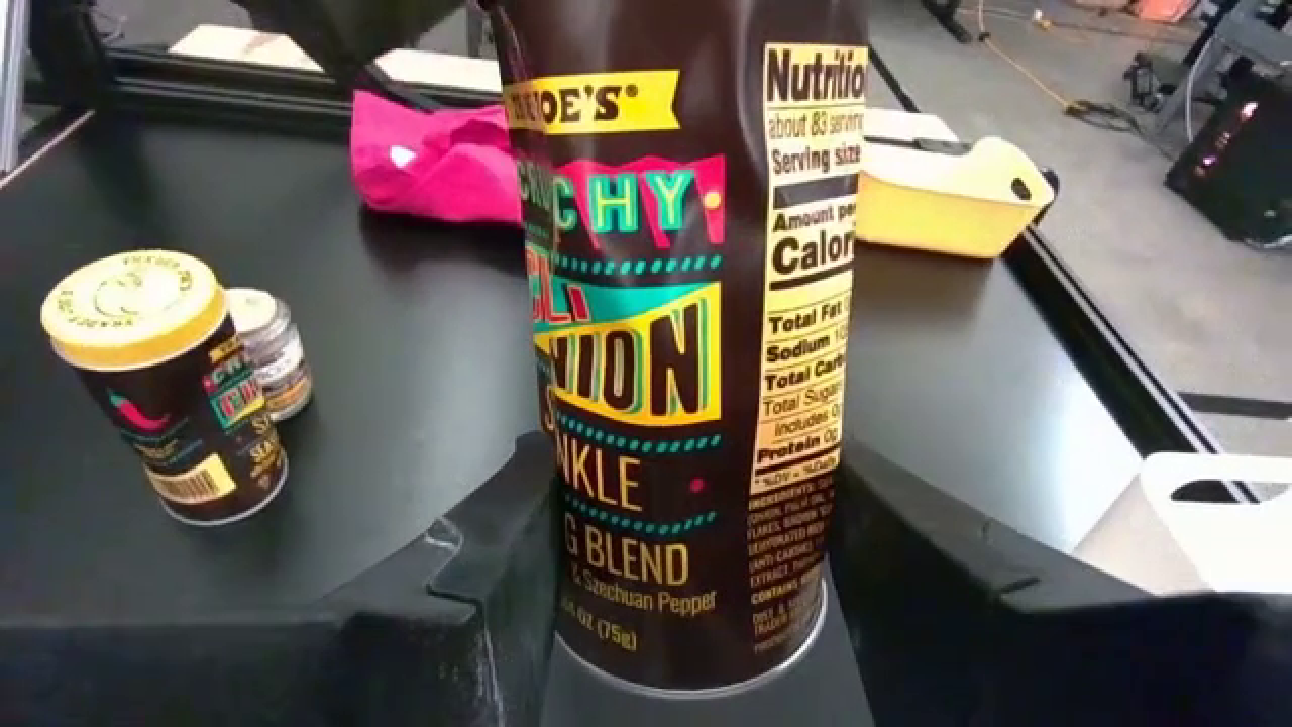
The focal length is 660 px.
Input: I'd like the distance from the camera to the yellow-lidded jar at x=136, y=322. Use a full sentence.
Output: The range from the camera to the yellow-lidded jar at x=136, y=322 is 210 millimeters.
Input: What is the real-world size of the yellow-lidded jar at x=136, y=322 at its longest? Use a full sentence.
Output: The longest side of the yellow-lidded jar at x=136, y=322 is approximately 114 millimeters.
